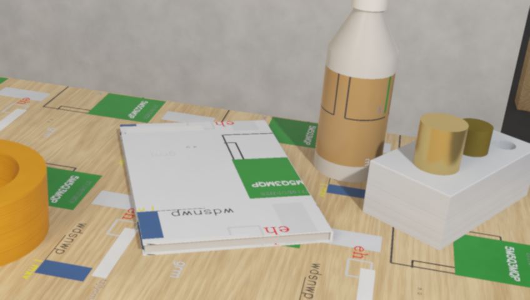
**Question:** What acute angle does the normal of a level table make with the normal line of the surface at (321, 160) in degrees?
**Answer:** 90°

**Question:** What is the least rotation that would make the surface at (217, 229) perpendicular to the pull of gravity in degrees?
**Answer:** 0°

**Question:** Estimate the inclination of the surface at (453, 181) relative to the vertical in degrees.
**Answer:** 90°

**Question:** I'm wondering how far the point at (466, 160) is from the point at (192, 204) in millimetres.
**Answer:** 224mm

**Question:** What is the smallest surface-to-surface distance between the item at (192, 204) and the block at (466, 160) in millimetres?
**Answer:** 41mm

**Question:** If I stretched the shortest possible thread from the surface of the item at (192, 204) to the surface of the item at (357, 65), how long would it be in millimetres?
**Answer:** 25mm

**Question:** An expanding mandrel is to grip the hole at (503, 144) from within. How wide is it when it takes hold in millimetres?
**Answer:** 21mm

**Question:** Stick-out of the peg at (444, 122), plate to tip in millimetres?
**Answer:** 37mm

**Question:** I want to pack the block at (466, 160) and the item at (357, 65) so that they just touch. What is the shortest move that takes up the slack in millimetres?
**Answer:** 30mm

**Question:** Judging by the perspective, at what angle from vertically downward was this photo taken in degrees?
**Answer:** 65°

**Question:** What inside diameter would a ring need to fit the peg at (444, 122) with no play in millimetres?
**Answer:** 37mm

